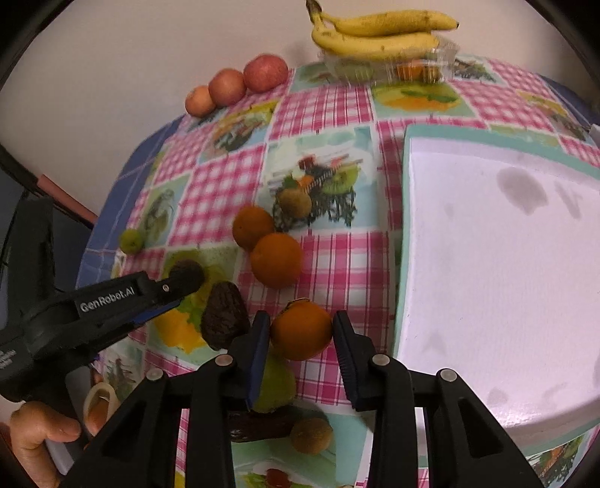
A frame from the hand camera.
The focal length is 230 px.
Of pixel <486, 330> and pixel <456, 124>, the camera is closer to pixel <486, 330>.
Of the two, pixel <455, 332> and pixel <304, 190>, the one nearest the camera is pixel <455, 332>.
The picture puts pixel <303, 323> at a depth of 119 mm.
